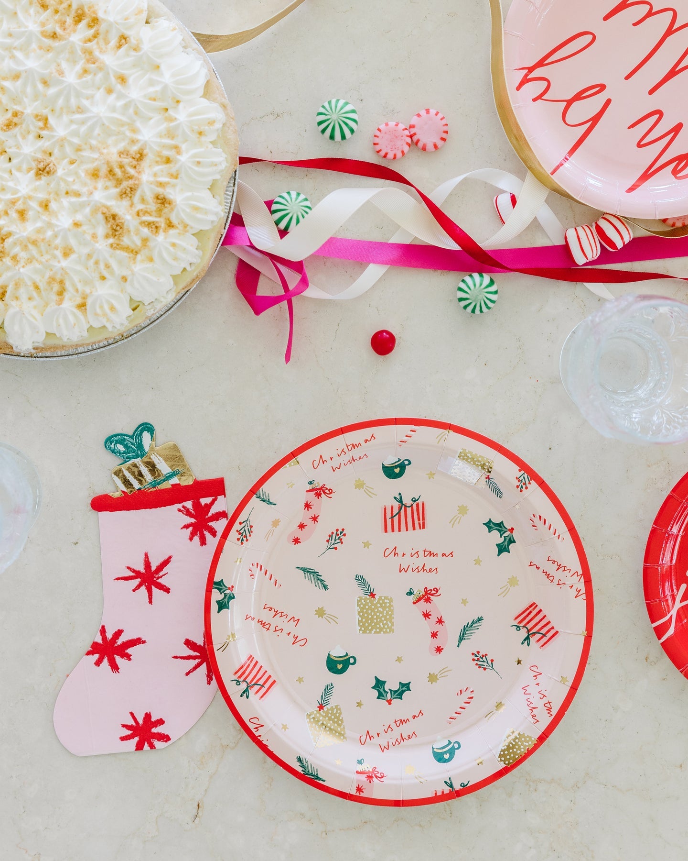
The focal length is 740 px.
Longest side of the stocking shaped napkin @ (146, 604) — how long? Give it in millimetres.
187 millimeters
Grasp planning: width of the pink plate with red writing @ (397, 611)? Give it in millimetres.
228 millimeters
